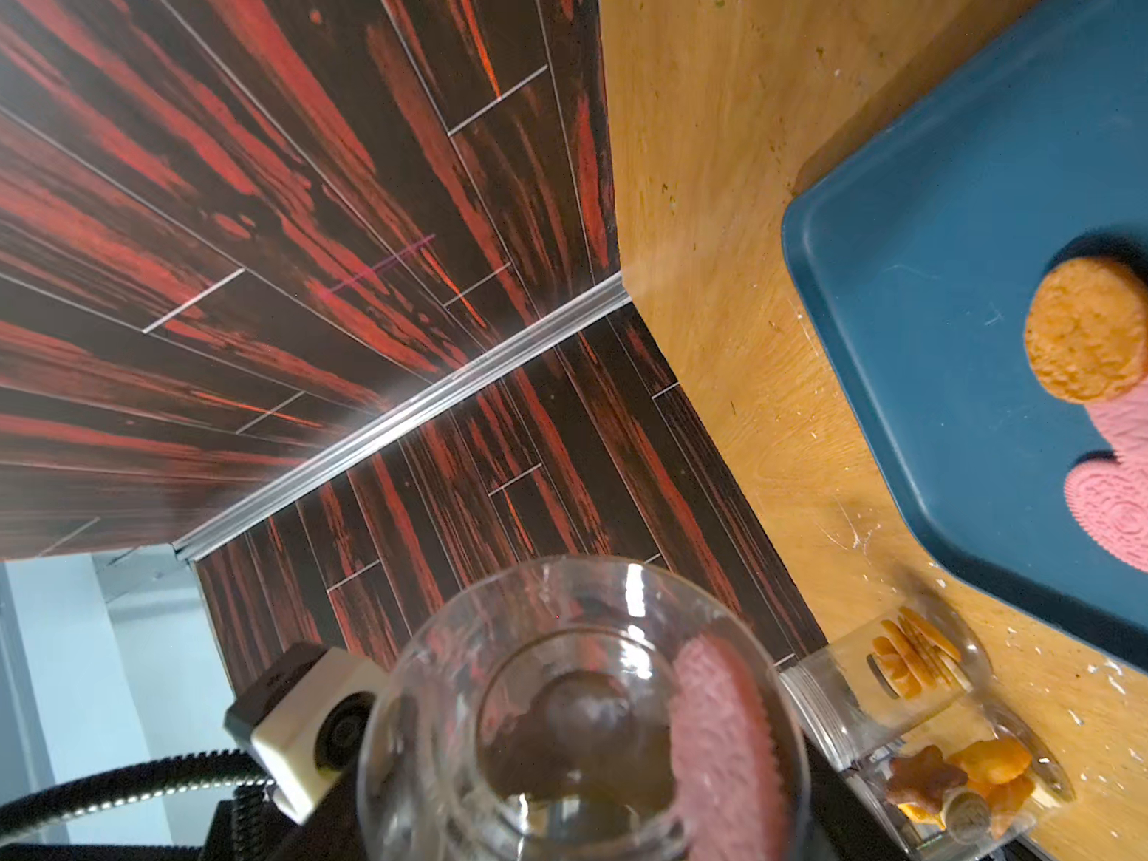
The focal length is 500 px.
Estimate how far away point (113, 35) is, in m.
0.288
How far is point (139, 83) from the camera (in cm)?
31.2
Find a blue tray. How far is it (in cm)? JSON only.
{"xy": [1095, 140], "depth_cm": 13.4}
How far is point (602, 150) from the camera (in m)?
0.592
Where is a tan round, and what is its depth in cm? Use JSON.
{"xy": [1091, 327], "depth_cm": 15.0}
